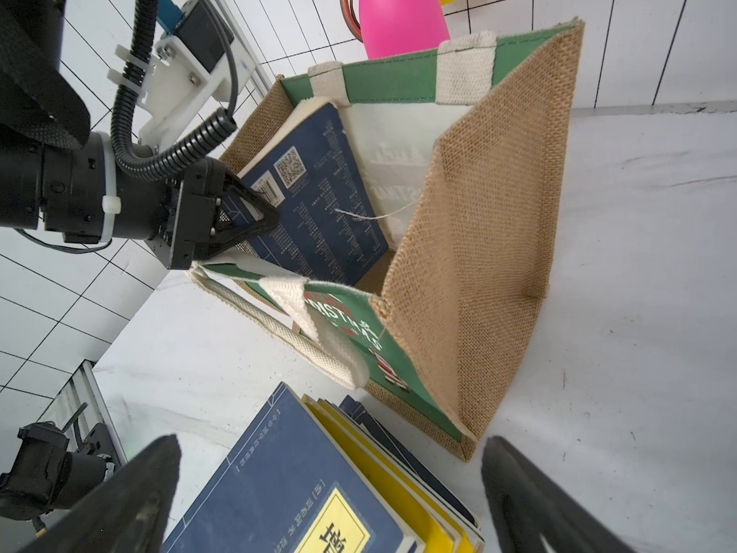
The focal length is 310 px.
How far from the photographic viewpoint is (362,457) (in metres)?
0.216

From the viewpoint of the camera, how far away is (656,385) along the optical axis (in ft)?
0.915

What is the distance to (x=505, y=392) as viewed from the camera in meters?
0.309

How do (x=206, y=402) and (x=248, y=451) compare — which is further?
(x=206, y=402)

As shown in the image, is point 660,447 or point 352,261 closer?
point 660,447

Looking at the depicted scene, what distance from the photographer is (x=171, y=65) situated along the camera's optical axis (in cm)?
16.5

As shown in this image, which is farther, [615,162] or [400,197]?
[615,162]

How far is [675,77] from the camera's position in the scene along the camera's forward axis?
1.270 feet

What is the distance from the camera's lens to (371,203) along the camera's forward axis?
35.5 centimetres

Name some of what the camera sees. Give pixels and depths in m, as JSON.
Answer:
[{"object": "navy book", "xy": [321, 206], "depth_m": 0.307}]

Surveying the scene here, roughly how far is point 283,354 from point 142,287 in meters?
0.476

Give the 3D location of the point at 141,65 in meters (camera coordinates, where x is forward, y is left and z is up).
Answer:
(0.151, 0.122, 0.105)

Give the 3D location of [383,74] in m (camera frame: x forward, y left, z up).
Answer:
(0.235, -0.009, 0.141)

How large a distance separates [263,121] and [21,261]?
0.569 meters

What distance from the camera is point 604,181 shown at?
390mm

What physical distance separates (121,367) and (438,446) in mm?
592

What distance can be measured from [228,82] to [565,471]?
0.366 metres

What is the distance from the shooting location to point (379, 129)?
0.905 ft
